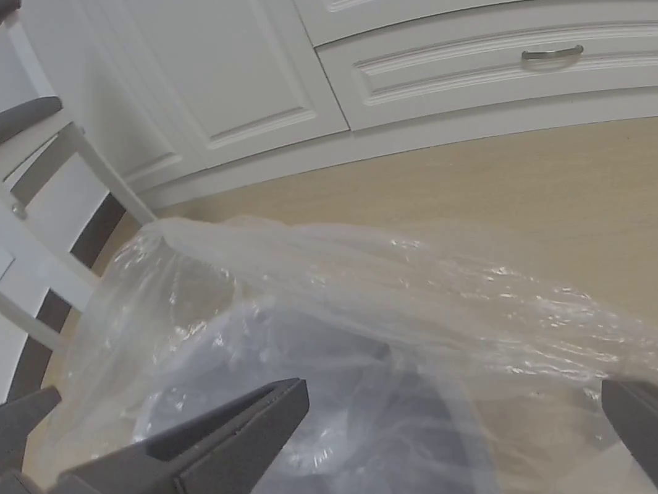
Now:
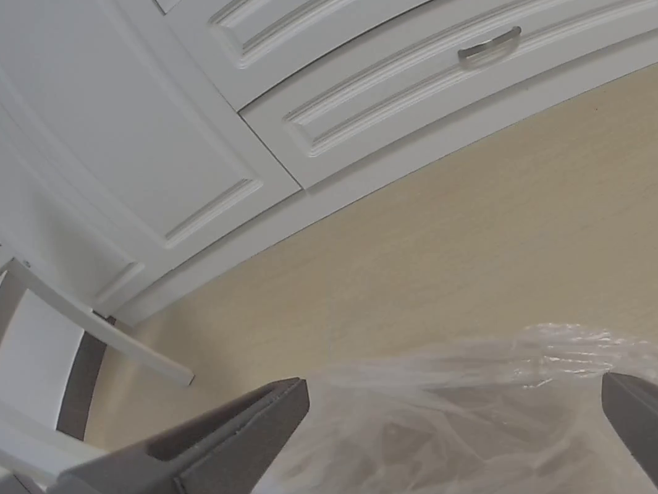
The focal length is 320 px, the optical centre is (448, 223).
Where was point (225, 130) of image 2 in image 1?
[298, 59]
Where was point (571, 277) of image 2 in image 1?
[559, 273]
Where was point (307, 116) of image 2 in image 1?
[374, 68]
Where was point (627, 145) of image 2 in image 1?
[643, 179]
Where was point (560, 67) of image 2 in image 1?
[608, 91]
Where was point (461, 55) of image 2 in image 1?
[525, 56]
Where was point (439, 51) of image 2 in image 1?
[507, 46]
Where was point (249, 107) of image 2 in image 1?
[326, 46]
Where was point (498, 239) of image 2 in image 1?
[508, 223]
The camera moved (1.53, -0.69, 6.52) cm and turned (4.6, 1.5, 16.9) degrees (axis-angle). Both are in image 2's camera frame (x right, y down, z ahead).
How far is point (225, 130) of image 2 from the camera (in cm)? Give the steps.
Same point in image 1: (298, 59)
Lens distortion: too large to triangulate
Depth by eye ≈ 44.0 cm
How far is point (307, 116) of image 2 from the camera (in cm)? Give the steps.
Same point in image 1: (374, 68)
Lens distortion: too large to triangulate
Depth by eye ≈ 47.2 cm
